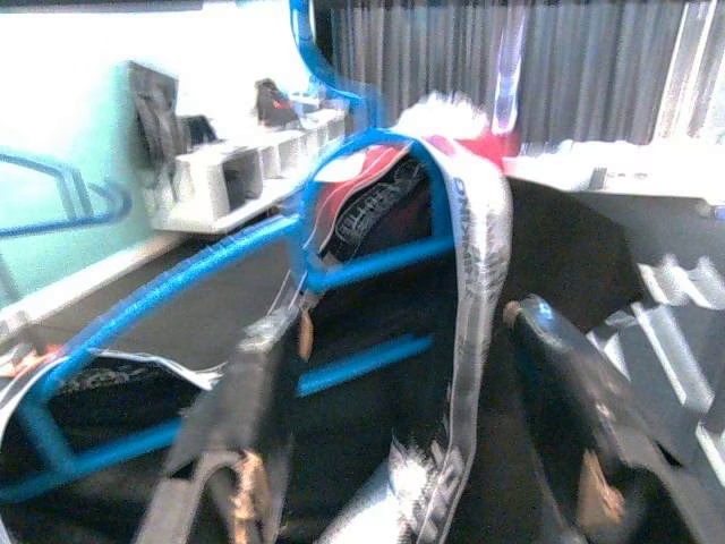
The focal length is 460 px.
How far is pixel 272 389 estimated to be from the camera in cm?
7.5

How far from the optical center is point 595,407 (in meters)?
0.071

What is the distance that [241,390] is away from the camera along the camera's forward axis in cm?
7.6
